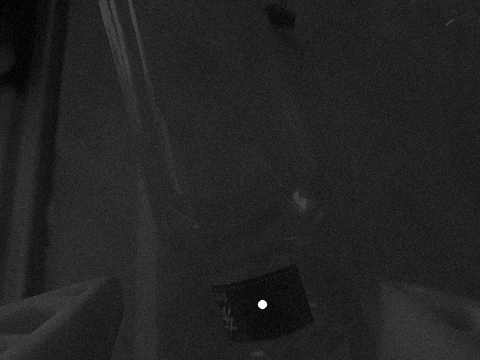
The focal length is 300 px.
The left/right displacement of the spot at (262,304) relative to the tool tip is 0.006m to the right.
